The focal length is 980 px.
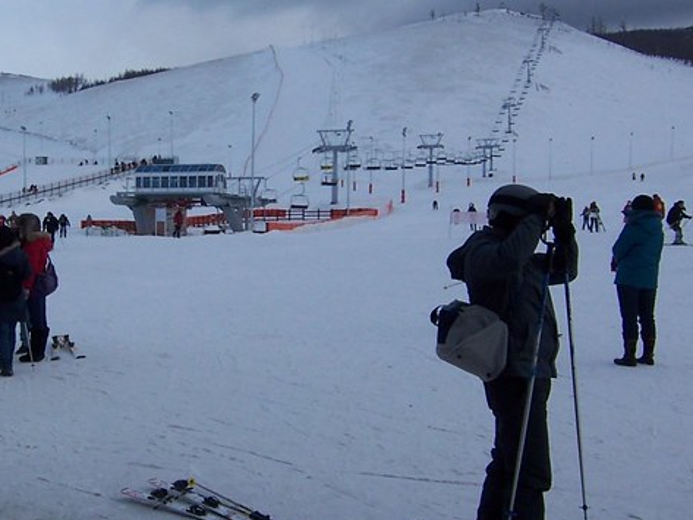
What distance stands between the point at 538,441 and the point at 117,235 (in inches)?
1370

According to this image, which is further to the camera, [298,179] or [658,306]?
[298,179]

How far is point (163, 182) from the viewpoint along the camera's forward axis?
51625 mm

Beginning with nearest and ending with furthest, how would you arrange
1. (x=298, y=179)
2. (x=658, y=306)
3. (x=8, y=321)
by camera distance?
(x=8, y=321) < (x=658, y=306) < (x=298, y=179)

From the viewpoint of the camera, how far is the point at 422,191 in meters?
60.5

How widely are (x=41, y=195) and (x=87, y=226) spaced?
1628cm

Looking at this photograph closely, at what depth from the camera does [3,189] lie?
63.2 m

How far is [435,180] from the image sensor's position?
213 ft

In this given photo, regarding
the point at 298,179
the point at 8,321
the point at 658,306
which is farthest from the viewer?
the point at 298,179

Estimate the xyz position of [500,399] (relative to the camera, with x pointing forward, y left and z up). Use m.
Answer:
(4.37, -0.65, -0.60)

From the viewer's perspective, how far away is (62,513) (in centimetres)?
521

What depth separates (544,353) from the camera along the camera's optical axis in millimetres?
4326

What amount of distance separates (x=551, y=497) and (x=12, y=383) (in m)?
5.27

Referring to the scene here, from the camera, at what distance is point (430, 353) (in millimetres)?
10640

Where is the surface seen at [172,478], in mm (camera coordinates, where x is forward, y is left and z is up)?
(5964, 1071, -1341)

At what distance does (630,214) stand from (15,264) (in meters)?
6.10

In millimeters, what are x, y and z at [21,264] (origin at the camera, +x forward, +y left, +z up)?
(8984, 3059, -42)

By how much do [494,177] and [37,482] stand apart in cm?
6081

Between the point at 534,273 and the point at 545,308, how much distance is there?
0.60 ft

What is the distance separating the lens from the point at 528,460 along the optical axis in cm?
431

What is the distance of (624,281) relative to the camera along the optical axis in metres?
10.2

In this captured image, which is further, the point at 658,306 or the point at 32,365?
the point at 658,306
